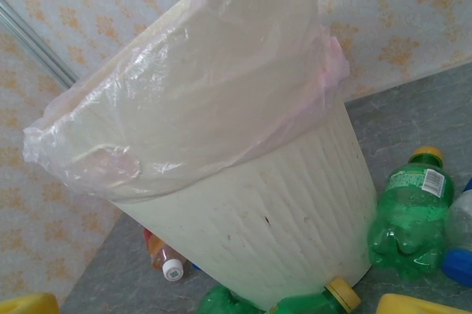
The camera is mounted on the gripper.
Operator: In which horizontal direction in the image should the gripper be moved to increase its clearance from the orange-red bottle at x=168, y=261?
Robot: right
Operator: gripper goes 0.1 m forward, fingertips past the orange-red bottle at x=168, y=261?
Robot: nope
